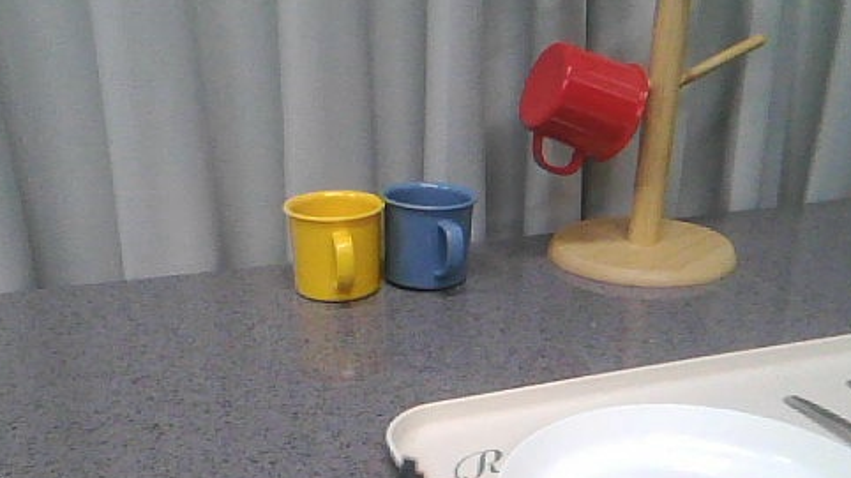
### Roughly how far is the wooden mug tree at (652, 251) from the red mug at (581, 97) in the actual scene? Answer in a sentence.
The wooden mug tree at (652, 251) and the red mug at (581, 97) sit about 15.1 centimetres from each other.

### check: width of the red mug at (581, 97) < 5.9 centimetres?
no

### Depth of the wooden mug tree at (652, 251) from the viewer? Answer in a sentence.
In camera coordinates, the wooden mug tree at (652, 251) has a depth of 70.4 centimetres.

